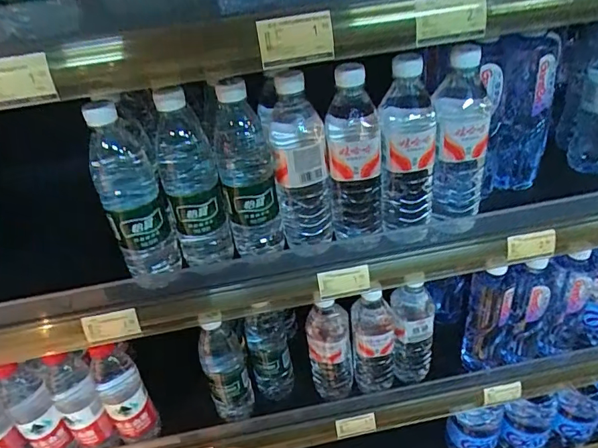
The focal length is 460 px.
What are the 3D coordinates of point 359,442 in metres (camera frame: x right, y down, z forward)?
(0.134, 0.486, 1.033)

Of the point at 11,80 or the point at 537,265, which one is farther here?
the point at 537,265

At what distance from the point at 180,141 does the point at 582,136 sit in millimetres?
586

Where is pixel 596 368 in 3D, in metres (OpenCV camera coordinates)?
(0.518, 0.251, 0.807)

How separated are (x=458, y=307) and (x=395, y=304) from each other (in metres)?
0.21

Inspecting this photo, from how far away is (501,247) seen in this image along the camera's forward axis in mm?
611

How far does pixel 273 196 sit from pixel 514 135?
348 mm

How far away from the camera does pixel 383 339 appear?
2.282 ft

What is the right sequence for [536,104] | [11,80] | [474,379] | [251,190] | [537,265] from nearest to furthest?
[11,80]
[251,190]
[536,104]
[537,265]
[474,379]

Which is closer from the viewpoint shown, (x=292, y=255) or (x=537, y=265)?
(x=292, y=255)

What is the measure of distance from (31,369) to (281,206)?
17.23 inches

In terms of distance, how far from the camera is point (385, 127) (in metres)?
0.56

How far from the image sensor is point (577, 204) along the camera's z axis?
1.979ft

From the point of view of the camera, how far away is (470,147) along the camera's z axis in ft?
1.76

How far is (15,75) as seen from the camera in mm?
396

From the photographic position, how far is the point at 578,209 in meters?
0.60

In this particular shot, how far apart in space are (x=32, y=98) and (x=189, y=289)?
0.28 metres

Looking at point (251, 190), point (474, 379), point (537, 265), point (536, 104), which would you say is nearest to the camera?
point (251, 190)

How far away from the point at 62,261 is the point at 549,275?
2.225 ft

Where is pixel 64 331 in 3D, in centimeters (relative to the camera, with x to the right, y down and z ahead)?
(-29.0, 13.3, 57.3)

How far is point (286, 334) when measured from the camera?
755 mm

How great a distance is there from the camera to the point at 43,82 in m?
0.40

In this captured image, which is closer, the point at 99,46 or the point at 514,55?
the point at 99,46
